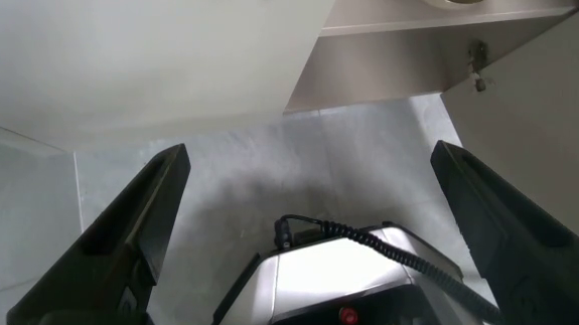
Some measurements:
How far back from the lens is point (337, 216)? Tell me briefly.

About 77.7cm.

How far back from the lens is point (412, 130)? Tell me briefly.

About 86.4cm.

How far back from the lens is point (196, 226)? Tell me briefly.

About 71.3cm.

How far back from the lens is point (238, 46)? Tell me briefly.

About 33.9cm.

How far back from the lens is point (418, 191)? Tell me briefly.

About 82.9cm.

